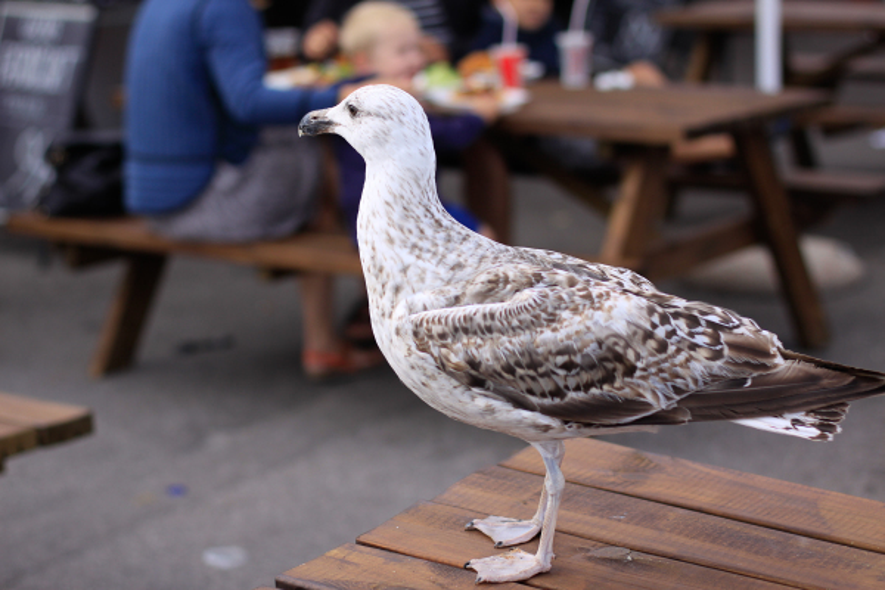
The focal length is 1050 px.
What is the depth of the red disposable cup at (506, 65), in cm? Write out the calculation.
Edges: (508, 44), (508, 87)
True size ≈ 20.3 cm
Size in pixels = 87 − 44 = 43 px
Depth = focal length × true size ÷ size in pixels = 1050 × 20.3 ÷ 43 = 495.7 cm
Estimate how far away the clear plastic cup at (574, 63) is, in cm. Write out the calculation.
Edges: (574, 30), (574, 88)
True size ≈ 29.1 cm
Size in pixels = 88 − 30 = 58 px
Depth = focal length × true size ÷ size in pixels = 1050 × 29.1 ÷ 58 = 526.8 cm
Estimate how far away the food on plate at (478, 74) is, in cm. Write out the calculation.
Edges: (472, 52), (486, 92)
True size ≈ 20.5 cm
Size in pixels = √((486 − 472)² + (92 − 52)²) = 42 px
Depth = focal length × true size ÷ size in pixels = 1050 × 20.5 ÷ 42 = 512.5 cm
